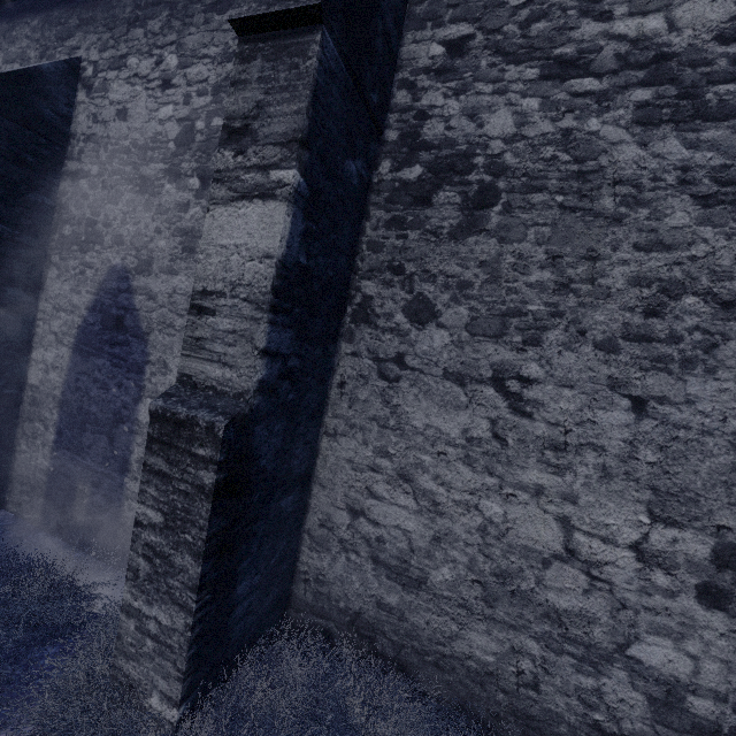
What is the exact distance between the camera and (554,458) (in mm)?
2650

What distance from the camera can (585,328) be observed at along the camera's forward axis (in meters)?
2.62

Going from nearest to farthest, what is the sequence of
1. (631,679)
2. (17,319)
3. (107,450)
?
(631,679), (107,450), (17,319)

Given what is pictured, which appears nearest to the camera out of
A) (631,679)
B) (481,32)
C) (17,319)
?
(631,679)

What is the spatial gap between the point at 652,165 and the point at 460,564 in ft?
10.4

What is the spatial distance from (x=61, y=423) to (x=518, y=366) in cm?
523

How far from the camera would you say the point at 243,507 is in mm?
2438

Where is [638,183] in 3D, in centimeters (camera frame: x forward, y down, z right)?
(255, -128, 187)

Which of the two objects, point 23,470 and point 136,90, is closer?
point 136,90

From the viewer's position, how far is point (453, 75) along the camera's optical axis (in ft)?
9.92

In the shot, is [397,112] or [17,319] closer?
[397,112]

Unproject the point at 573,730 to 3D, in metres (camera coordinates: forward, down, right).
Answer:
(2.54, 2.50, 1.42)

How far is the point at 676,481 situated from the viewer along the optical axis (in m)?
2.40

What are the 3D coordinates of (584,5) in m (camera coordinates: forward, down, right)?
(2.71, -2.67, 1.60)

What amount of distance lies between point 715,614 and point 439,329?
2540mm

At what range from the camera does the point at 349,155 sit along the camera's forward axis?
9.20ft

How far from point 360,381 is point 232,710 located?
243 cm

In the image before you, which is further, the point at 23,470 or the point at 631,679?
the point at 23,470

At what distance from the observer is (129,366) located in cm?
415

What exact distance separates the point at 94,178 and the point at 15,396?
2.94 m

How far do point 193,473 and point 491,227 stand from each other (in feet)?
8.96

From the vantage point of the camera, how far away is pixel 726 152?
239 cm

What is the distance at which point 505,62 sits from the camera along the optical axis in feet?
9.47
